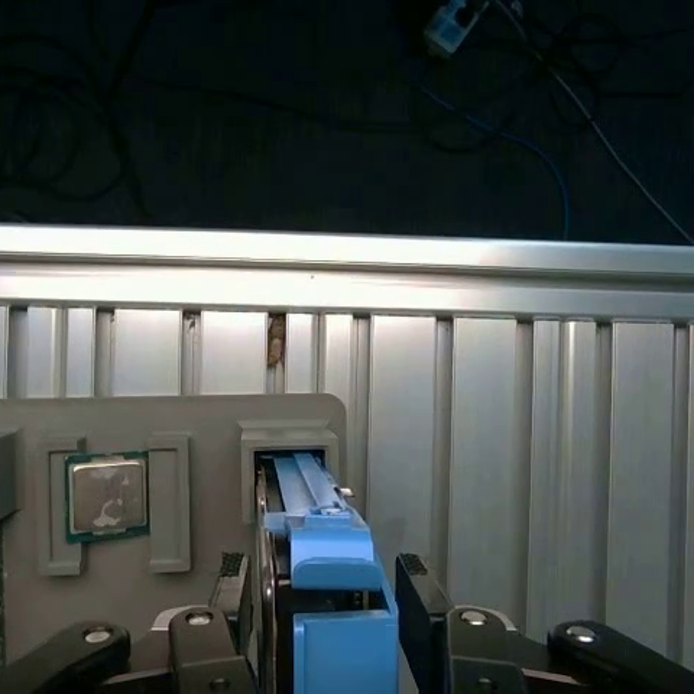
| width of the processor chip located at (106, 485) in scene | 3.3 cm |
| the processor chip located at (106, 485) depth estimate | 24.6 cm |
